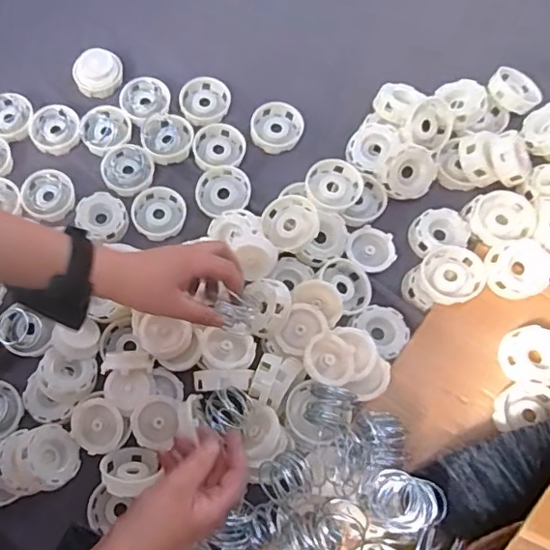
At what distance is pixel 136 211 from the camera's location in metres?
0.609

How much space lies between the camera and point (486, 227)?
2.091ft

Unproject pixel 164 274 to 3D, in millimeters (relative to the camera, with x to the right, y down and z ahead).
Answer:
(-95, 1, 437)

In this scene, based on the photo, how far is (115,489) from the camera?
458 mm

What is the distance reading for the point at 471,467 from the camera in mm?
494

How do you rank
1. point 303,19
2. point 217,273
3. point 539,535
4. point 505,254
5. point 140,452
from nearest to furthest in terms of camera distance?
1. point 539,535
2. point 217,273
3. point 140,452
4. point 505,254
5. point 303,19

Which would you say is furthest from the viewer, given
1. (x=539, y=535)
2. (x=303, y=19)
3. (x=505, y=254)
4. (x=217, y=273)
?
(x=303, y=19)

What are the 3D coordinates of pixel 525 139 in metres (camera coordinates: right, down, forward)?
(0.268, -0.147, 0.692)

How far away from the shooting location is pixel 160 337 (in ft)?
1.708

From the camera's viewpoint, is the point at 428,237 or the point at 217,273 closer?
the point at 217,273

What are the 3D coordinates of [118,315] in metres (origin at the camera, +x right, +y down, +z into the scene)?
(-0.167, 0.044, 0.540)

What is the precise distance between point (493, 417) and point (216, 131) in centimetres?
42.4

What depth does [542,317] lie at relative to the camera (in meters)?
0.608

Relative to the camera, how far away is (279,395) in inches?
20.07

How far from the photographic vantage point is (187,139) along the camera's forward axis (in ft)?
2.124

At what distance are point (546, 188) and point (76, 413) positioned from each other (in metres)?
0.547

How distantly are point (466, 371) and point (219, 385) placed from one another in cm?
25.1

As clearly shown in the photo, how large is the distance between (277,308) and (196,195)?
0.170m

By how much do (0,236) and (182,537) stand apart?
256 mm

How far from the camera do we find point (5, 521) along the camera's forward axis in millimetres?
460

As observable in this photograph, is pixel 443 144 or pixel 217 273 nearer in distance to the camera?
pixel 217 273

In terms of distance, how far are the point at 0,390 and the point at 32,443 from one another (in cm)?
7.7

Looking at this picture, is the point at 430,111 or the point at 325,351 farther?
the point at 430,111
